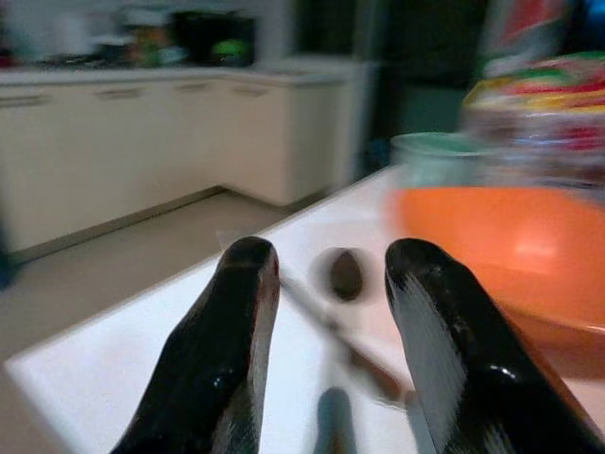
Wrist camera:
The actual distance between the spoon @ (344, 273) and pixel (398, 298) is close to 0.20m.
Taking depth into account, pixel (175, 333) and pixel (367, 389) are 0.16m apart.
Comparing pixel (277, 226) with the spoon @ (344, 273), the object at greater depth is pixel (277, 226).
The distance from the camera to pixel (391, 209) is 0.29m.
